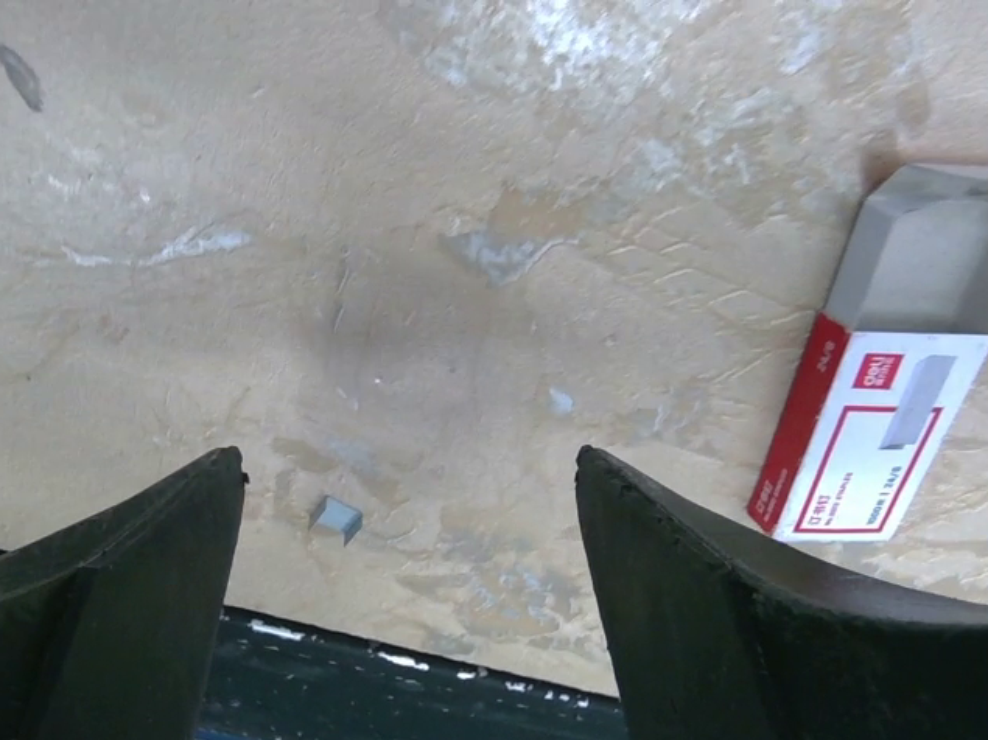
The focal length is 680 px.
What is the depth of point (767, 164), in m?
0.157
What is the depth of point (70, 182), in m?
0.155
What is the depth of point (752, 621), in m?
0.072
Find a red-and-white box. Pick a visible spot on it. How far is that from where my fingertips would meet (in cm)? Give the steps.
Where the fingertips would meet: at (405, 502), depth: about 14.8 cm
Red-and-white box: at (948, 232), depth: about 15.6 cm
Forward = object depth - fingertip depth = 15.6 - 14.8 = 0.8 cm
Right of the fingertips: about 12.7 cm
Down from the fingertips: about -6.1 cm
Total distance = sqrt(forward^2 + right^2 + down^2) = sqrt(0.8^2 + 12.7^2 + (-6.1)^2) = 14.1 cm
